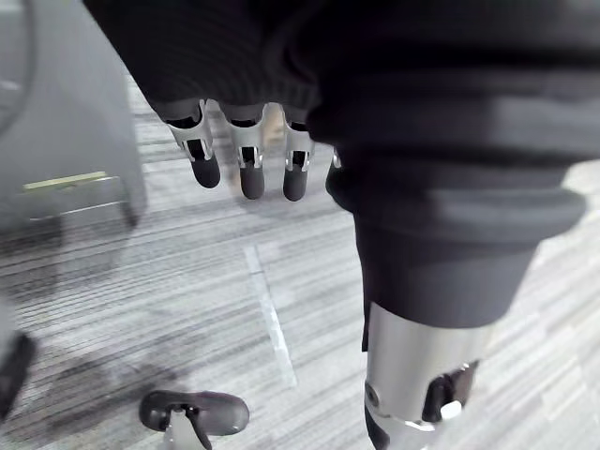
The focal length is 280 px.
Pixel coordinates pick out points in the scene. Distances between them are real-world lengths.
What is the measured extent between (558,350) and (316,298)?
2.779ft

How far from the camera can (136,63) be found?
0.234ft

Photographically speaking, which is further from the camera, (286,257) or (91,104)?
(286,257)

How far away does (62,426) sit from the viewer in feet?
1.41

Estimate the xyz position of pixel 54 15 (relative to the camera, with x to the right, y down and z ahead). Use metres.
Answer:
(-0.188, -0.163, 0.206)

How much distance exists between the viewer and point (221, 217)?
58.8cm

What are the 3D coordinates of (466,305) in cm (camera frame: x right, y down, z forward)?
(4.4, 2.0, 7.9)

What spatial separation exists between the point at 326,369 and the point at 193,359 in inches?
10.64

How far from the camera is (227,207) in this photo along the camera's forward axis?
23.50 inches

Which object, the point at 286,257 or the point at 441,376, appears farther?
the point at 286,257

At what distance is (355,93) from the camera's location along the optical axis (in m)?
0.07

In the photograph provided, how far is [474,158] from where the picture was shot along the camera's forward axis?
0.203 feet

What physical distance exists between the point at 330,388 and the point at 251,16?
0.66 metres

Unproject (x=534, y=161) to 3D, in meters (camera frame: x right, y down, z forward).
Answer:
(0.048, -0.015, 0.060)

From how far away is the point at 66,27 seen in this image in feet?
0.72

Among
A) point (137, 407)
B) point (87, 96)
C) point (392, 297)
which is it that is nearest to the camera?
point (392, 297)

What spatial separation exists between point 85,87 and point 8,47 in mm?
67

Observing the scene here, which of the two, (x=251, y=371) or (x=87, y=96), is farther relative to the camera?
(x=251, y=371)

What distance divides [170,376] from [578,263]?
135.7 centimetres

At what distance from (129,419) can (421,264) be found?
22.86 inches

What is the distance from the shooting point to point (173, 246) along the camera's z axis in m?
0.54

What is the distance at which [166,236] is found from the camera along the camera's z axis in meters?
0.54

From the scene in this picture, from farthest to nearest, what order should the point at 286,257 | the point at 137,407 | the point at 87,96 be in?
the point at 286,257 > the point at 137,407 > the point at 87,96
